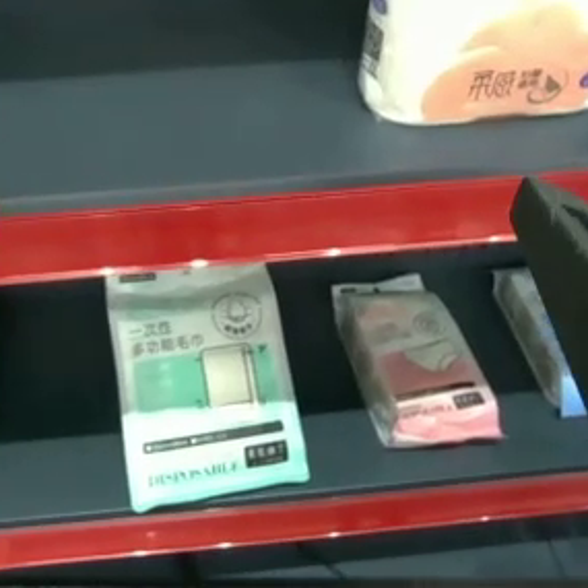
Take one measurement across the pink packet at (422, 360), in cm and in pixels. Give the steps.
Actual size ≈ 12.6 cm
Edge pixels: (359, 384), (468, 344)
Size in pixels = √((468 - 359)² + (384 - 344)²) = 116 px
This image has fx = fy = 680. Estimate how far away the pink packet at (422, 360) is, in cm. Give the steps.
Distance = focal length × actual size / size in pixels = 680 × 12.6 / 116 = 73.9 cm
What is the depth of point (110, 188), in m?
0.398
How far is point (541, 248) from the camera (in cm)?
11.7
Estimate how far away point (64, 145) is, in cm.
43.3
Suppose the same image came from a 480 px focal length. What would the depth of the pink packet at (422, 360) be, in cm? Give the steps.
Distance = focal length × actual size / size in pixels = 480 × 12.6 / 116 = 52.1 cm
